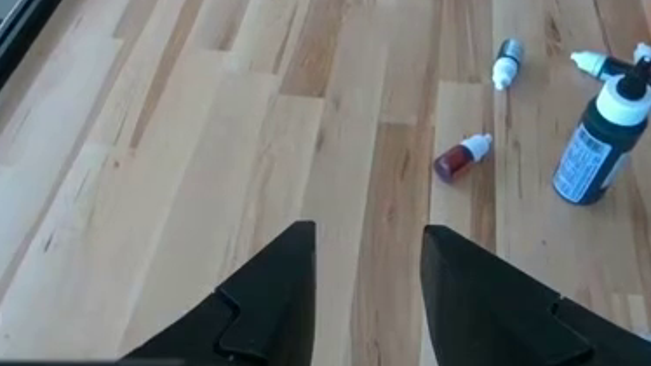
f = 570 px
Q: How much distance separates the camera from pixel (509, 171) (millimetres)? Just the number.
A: 396
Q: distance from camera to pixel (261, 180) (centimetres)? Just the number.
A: 40.2
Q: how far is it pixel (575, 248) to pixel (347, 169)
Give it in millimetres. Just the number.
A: 159
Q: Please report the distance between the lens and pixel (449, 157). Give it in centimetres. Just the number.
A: 38.5
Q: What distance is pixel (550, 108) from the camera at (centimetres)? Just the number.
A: 42.6
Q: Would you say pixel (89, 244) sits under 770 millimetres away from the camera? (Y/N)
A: Y
